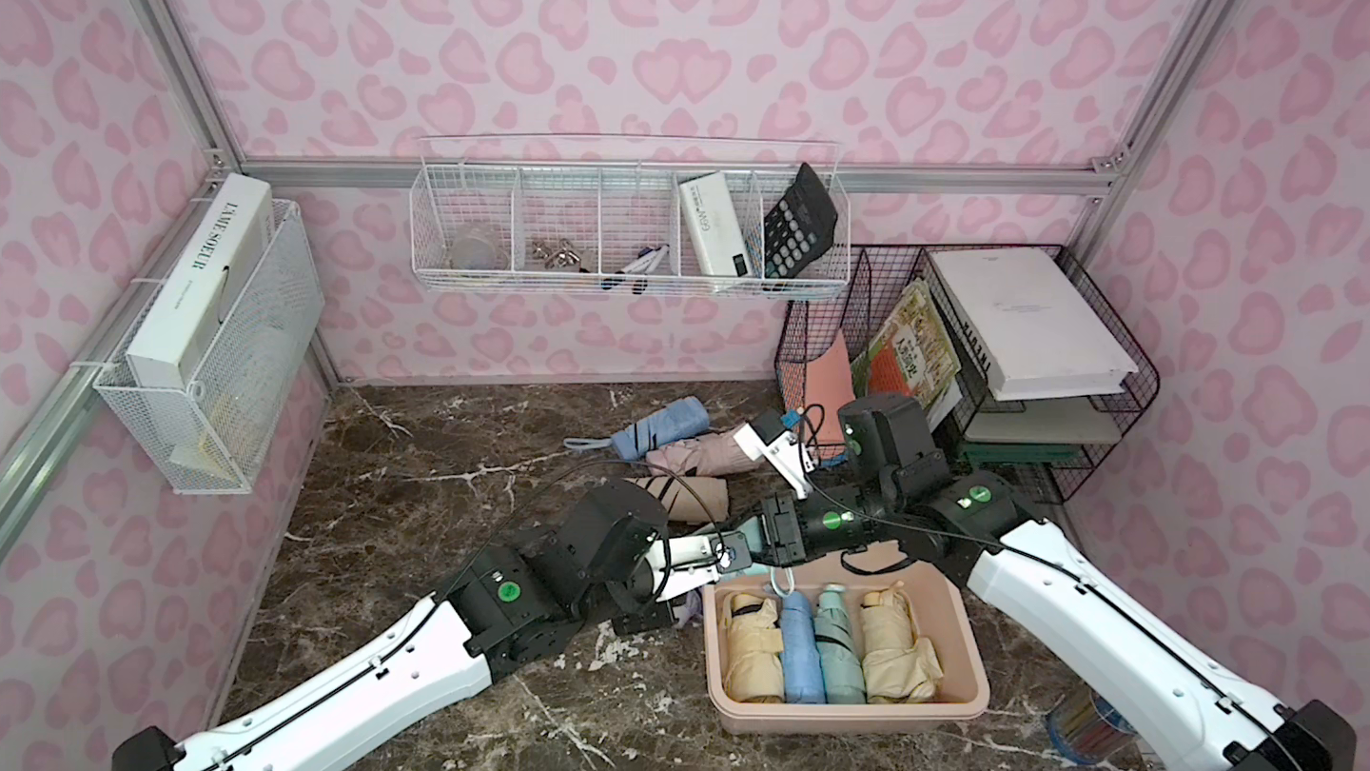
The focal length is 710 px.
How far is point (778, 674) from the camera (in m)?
0.846
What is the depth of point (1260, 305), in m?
0.795
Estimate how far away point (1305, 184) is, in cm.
73.5
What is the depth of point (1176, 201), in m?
0.908
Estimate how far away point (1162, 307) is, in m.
0.934
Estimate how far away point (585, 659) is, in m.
0.916
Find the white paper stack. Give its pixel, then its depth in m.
(1034, 335), 0.943 m
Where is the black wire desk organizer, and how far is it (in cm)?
(1047, 448), 99.2 cm
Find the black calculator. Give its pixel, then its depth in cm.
(797, 228), 93.6 cm
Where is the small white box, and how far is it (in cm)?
(713, 212), 92.9 cm
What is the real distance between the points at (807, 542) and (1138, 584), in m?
0.662
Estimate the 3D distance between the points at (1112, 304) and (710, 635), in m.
0.739
